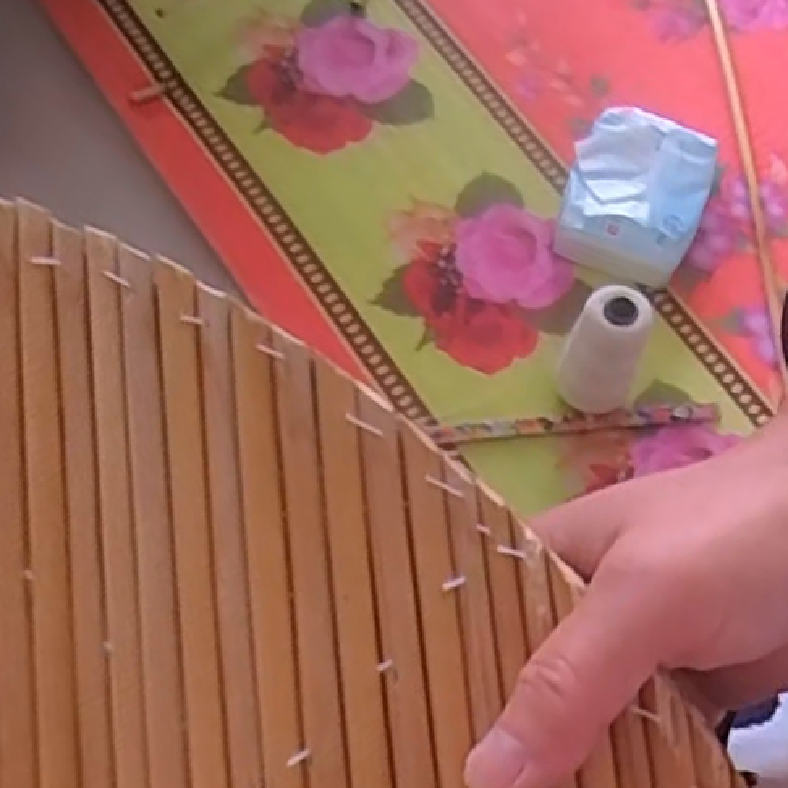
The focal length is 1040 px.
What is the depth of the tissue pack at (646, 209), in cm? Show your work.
Edges: (663, 117), (606, 279)
Real span ≈ 14.2 cm
Span in pixels = sqrt((663 - 606)^2 + (279 - 117)^2) = 172 px
Distance from the camera = focal length * real span / span in pixels = 1040 * 14.2 / 172 = 85.9 cm
